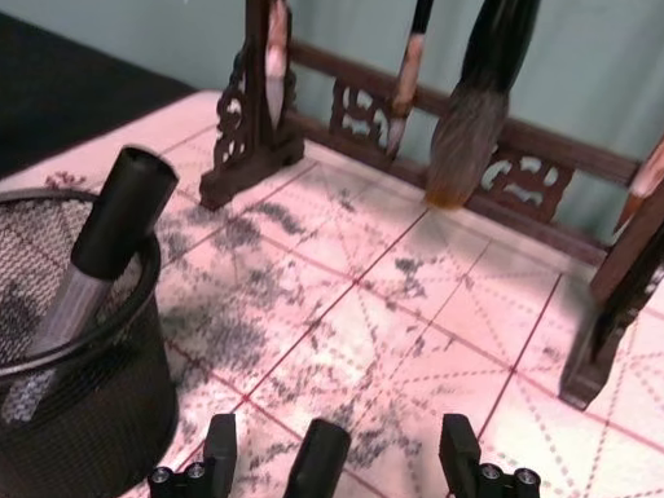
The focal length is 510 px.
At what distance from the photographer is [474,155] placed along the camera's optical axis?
24.7 centimetres

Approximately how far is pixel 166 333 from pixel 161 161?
0.126 metres

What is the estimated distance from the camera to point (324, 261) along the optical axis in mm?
320

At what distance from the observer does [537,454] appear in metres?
0.234

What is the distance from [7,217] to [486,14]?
21.6 centimetres

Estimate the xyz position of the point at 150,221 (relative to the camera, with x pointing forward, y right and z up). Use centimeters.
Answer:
(17.0, -6.1, 0.9)

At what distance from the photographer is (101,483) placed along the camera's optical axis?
7.47 inches

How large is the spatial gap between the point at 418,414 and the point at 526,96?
9.08 inches

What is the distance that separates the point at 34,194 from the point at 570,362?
0.896ft

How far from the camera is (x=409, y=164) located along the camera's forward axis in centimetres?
30.4

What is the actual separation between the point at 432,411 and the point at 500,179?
0.126 meters

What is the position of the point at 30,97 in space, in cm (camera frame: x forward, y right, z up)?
(45.1, -27.1, 13.6)

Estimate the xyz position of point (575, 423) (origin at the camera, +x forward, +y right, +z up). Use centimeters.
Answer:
(24.9, 11.9, -8.6)

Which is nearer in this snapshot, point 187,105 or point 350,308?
point 350,308

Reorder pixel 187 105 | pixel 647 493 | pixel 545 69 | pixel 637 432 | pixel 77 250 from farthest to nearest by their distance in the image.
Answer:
pixel 187 105
pixel 545 69
pixel 637 432
pixel 647 493
pixel 77 250

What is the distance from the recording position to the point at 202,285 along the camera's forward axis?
29.5 centimetres

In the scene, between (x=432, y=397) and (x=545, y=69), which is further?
(x=545, y=69)

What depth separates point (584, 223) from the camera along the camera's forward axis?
0.361 meters

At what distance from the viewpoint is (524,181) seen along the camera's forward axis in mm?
269

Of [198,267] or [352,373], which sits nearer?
[352,373]

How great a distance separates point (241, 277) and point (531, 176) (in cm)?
17.0

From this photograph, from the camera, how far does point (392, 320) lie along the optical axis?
0.288 m

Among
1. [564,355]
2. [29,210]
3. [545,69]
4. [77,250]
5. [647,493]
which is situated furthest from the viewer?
[545,69]
